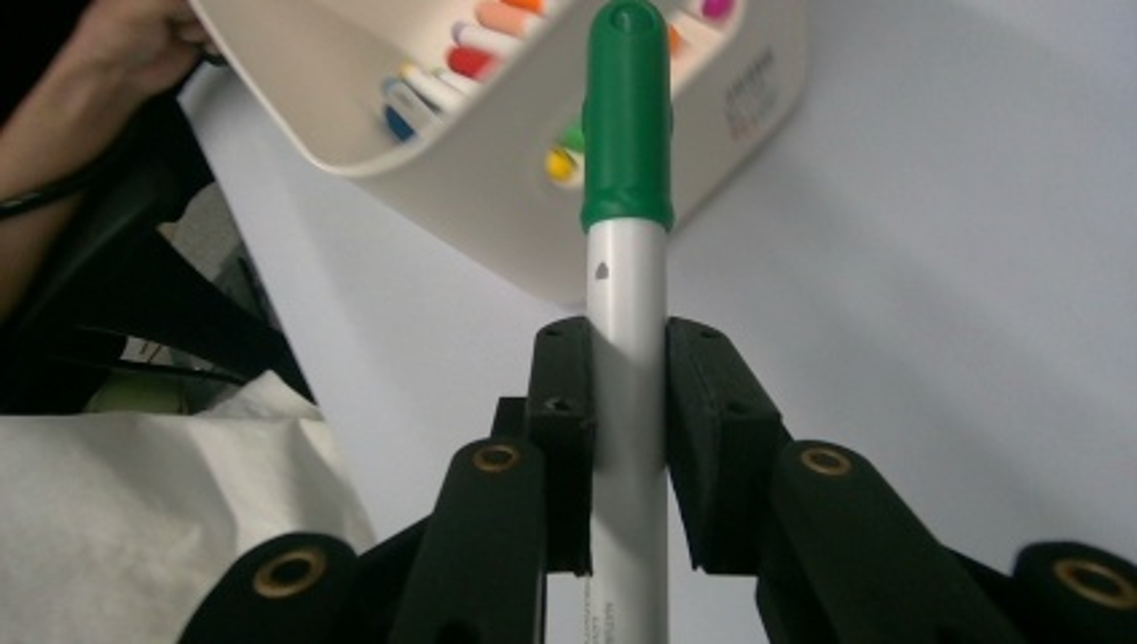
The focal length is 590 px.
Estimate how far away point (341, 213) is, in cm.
37.9
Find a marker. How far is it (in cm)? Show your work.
Pixel: (626, 213)
Edges: (591, 322), (663, 322)
Span in pixels = 663 − 591 = 72 px
True span ≈ 1.2 cm
Depth = focal length × true span ÷ span in pixels = 590 × 1.2 ÷ 72 = 9.8 cm
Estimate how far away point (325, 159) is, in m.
0.171
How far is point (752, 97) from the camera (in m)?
0.228
